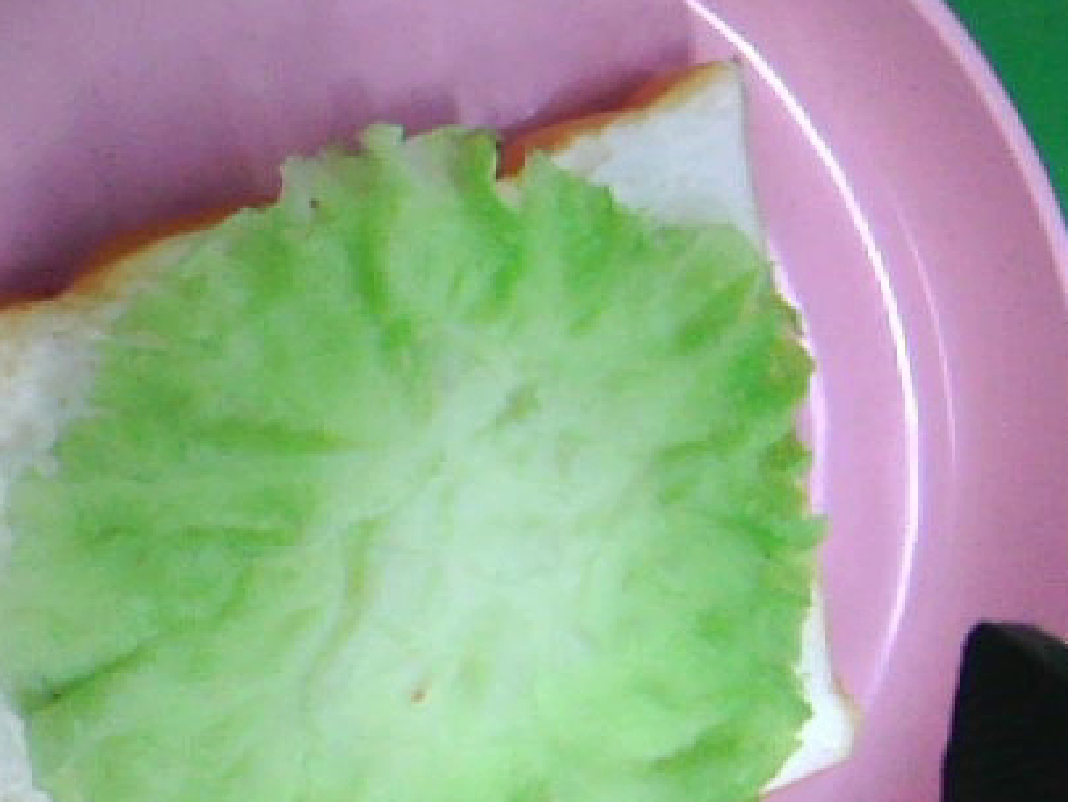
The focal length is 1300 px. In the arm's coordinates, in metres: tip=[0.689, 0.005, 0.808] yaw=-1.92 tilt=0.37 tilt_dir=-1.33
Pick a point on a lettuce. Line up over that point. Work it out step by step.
Lettuce: at (407, 626)
Where the gripper would land: (298, 565)
Offset right in the image ≈ 0.014 m
Offset up in the image ≈ -0.010 m
Image right, in the arm's axes = (cos(yaw), sin(yaw)) = (cos(-1.92), sin(-1.92)) = (-0.342, -0.940)
Image up, in the arm's axes = (-sin(yaw), cos(yaw)) = (0.940, -0.342)
Move = offset right × image right + offset up × image up = 0.014 × (-0.342, -0.940) + (-0.010) × (0.940, -0.342) = (-0.014, -0.010) m
Target = tip + move = (0.689, 0.005) + (-0.014, -0.010) = (0.675, -0.005) m
Distance to move = √((-0.014)² + (-0.010)²) = 0.017 m
Lined up before moving (within 0.02 m)? 0.017 < 0.02, so yes
